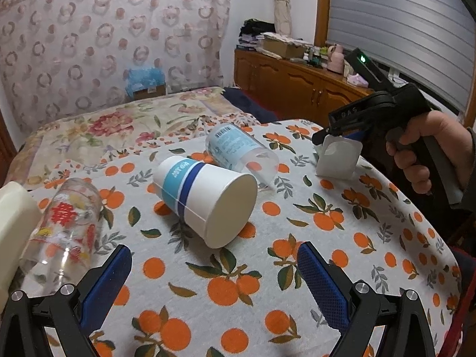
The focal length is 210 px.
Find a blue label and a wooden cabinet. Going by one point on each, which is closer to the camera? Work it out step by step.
Blue label: at (240, 152), depth ≈ 21.3 cm
Wooden cabinet: at (299, 90), depth ≈ 136.0 cm
Compare the depths: 21.3 < 136.0
Answer: blue label
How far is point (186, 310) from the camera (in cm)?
14.4
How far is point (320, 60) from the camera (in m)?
1.379
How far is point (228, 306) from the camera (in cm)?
14.7
